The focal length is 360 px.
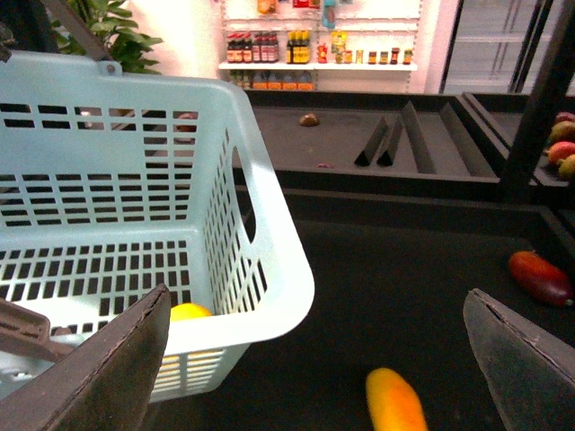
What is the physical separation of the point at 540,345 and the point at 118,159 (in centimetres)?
40.4

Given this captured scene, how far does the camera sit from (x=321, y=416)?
1.410 feet

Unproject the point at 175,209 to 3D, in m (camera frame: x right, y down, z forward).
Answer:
(-0.140, -0.013, 0.448)

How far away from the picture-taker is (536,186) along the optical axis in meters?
0.791

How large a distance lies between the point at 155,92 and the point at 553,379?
37.5 cm

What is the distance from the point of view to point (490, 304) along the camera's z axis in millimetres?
90

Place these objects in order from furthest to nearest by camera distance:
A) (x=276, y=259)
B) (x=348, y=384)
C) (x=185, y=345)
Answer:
(x=348, y=384)
(x=276, y=259)
(x=185, y=345)

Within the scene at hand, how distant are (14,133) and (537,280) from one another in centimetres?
76.7

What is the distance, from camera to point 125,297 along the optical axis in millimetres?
392

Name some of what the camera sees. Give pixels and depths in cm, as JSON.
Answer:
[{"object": "elongated yellow-orange mango", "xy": [395, 404], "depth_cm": 38.7}]

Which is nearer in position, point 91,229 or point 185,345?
point 185,345

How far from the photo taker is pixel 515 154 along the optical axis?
0.736 metres

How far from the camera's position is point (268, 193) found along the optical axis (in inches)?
10.24

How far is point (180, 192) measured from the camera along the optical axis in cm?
43.3

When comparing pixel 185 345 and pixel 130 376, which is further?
pixel 185 345

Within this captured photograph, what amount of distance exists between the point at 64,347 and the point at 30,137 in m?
0.289

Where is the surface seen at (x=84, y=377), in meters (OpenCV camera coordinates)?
(-0.038, 0.029, 0.066)

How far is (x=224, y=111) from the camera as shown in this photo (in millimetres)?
372
